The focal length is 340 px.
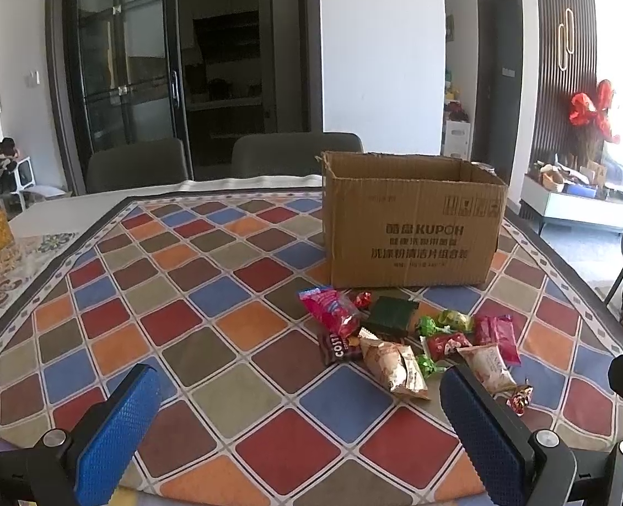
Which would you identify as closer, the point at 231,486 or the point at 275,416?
the point at 231,486

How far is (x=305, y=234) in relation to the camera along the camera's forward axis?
0.595m

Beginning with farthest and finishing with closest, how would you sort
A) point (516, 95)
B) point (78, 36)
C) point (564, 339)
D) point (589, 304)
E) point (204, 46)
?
point (204, 46)
point (516, 95)
point (78, 36)
point (589, 304)
point (564, 339)

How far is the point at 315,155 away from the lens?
92.0 cm

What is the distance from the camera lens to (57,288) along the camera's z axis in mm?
453

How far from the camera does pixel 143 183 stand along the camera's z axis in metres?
0.981

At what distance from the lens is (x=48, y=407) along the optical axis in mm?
257

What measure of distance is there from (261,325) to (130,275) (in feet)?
0.838

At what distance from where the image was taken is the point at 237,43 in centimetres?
304.6

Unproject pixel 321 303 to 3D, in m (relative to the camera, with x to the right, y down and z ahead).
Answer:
(0.011, 0.055, 0.370)

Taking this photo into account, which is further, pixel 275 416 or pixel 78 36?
pixel 78 36

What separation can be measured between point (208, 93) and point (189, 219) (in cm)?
326.1

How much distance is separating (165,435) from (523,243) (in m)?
0.648

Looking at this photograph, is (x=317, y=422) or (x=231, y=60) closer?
(x=317, y=422)

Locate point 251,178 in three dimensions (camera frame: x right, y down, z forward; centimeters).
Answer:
(-16.6, -20.8, 91.6)

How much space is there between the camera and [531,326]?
365 millimetres

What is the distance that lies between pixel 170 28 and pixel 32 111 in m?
1.018

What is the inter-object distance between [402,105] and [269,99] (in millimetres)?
720

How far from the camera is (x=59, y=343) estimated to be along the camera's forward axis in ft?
1.132

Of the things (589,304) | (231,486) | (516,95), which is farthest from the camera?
(516,95)

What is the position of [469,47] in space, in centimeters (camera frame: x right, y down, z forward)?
(176.8, -231.3, 297.7)

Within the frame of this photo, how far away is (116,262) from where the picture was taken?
52.3 cm

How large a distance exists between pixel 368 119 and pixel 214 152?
2368 mm
